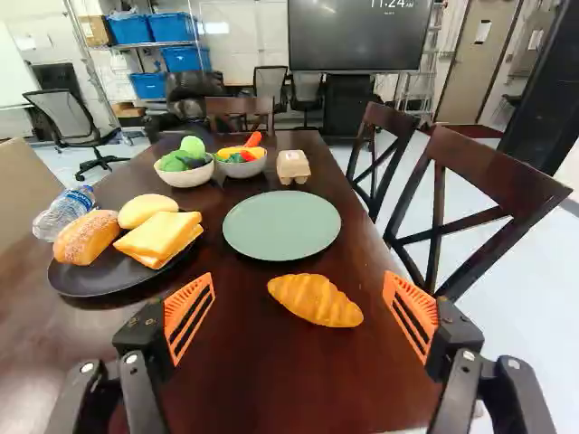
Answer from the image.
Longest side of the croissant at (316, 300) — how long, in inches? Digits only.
4.9
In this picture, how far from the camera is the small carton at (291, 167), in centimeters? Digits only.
61.2
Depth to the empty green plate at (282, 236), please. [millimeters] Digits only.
447
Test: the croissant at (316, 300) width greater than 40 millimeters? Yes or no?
Yes.
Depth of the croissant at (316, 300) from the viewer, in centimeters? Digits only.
28.6
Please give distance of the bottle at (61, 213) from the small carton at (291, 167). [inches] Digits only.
20.6
